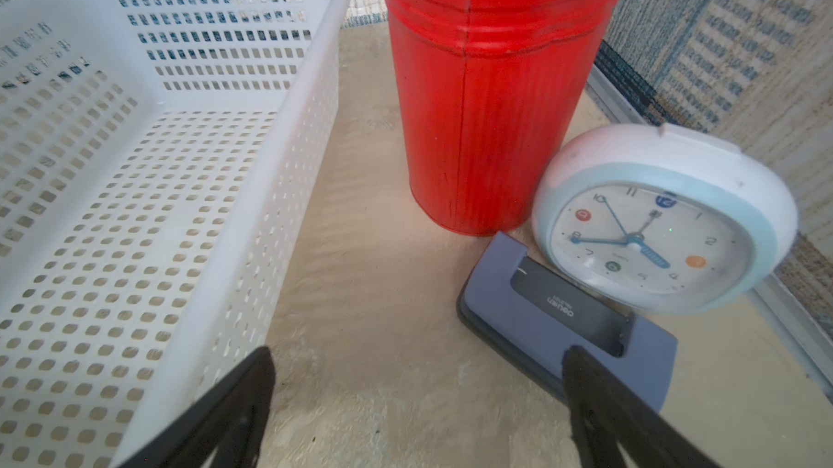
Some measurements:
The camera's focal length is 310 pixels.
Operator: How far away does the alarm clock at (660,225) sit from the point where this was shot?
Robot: I'd say 154 mm.
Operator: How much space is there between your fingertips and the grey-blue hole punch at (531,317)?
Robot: approx 90 mm
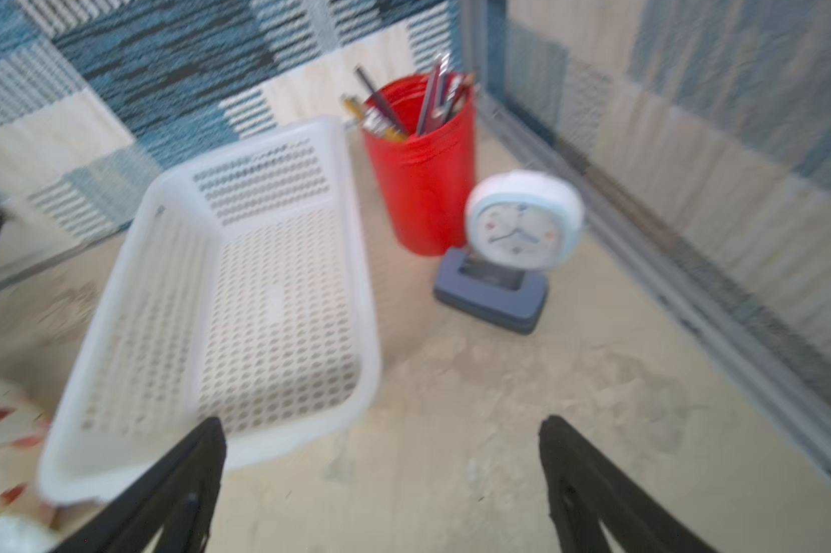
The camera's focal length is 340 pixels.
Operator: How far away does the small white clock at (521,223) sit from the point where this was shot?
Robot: I'd say 323 mm.
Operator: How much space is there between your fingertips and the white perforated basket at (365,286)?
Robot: approx 184 mm
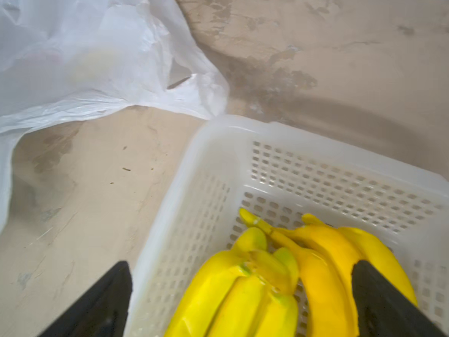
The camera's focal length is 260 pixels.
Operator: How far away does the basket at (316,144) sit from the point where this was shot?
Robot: I'd say 224 mm.
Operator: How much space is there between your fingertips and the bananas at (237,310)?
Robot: approx 148 mm
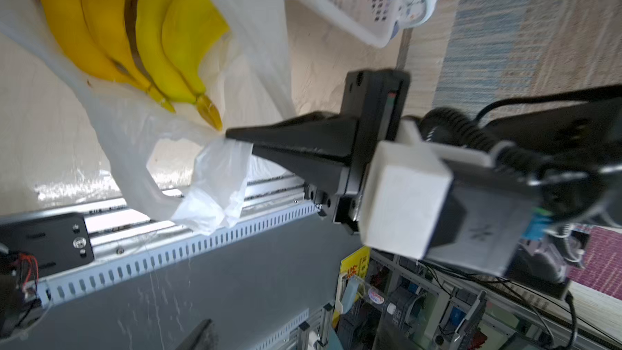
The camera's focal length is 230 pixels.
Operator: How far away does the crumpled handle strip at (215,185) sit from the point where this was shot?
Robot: I'd say 147 mm.
